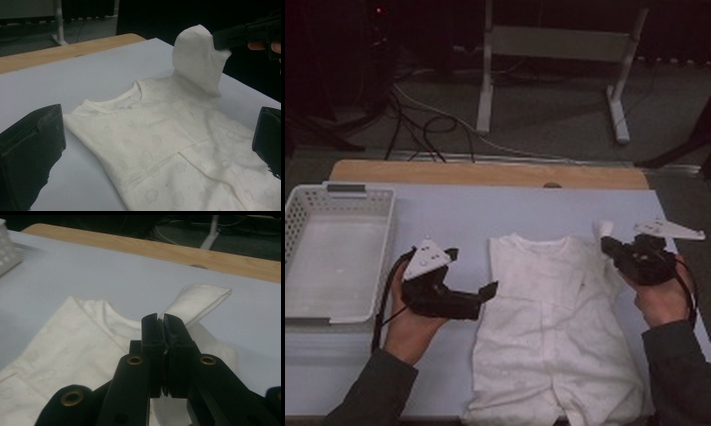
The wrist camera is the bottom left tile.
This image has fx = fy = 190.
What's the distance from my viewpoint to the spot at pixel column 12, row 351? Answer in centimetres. 26.3 cm
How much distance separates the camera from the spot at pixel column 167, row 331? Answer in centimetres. 9.1 cm
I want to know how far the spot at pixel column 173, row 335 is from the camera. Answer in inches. 3.3 in
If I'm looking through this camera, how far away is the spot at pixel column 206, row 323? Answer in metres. 0.265 m
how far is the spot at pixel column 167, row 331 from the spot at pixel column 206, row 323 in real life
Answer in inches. 7.5 in
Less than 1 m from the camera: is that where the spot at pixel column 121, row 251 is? yes
